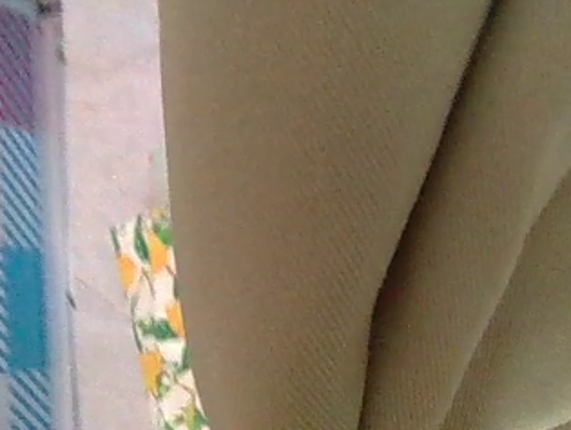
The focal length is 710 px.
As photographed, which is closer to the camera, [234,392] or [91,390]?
[234,392]

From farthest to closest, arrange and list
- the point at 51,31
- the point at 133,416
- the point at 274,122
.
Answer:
1. the point at 51,31
2. the point at 133,416
3. the point at 274,122

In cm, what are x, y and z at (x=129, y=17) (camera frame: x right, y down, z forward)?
(-9.3, -11.7, 43.9)

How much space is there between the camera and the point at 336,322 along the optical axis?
64 mm

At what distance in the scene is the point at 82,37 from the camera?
456 mm

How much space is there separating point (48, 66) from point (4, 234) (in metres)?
0.120

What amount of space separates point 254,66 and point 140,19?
0.393 meters

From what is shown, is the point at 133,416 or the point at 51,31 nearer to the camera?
the point at 133,416

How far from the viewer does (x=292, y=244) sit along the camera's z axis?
0.210 feet

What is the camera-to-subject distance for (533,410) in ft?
0.261

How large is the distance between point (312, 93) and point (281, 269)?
16 millimetres

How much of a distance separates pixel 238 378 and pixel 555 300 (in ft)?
0.129

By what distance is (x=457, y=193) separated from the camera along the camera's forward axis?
0.224ft

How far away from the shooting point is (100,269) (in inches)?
17.08

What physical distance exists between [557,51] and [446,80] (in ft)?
0.047

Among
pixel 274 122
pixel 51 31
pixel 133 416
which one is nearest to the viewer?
pixel 274 122

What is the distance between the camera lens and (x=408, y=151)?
63 millimetres

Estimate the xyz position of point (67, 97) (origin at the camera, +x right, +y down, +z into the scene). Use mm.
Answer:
(-137, -73, 460)

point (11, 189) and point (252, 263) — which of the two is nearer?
point (252, 263)

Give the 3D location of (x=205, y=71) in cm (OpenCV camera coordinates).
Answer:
(-0.7, -1.3, 6.7)

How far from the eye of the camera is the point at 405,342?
67mm

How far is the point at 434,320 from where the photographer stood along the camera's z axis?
67mm

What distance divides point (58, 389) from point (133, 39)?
237 millimetres
